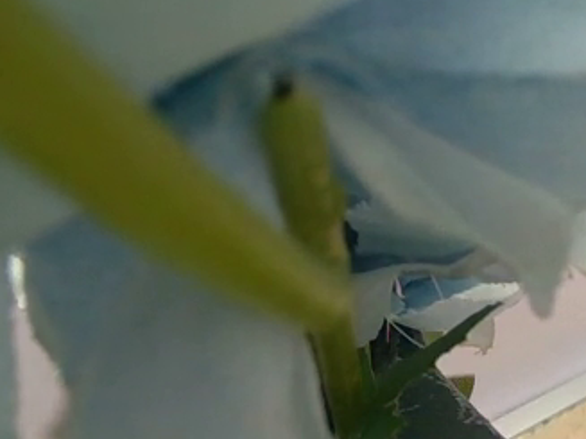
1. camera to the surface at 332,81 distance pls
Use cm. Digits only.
7.6
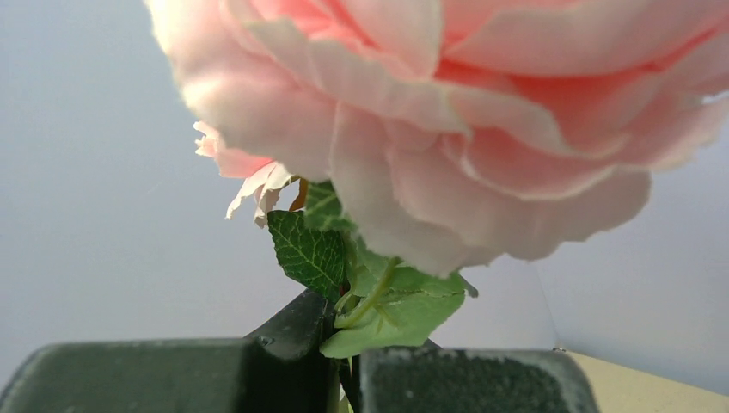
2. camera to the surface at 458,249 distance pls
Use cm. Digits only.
6.1
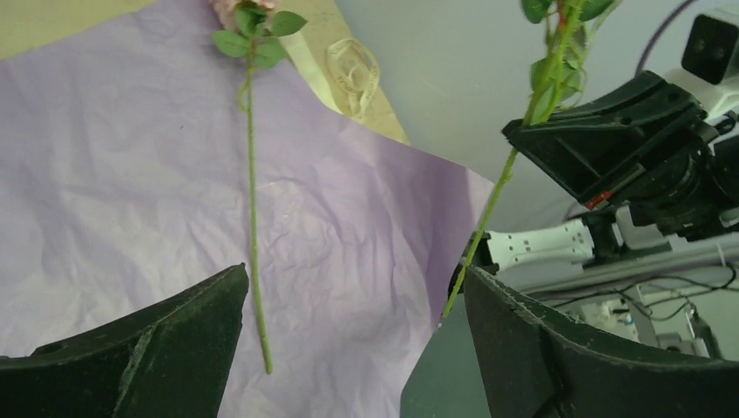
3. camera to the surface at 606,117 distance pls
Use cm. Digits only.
27.1
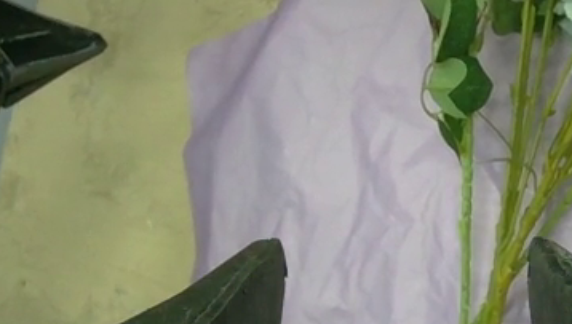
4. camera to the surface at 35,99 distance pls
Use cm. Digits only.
79.4
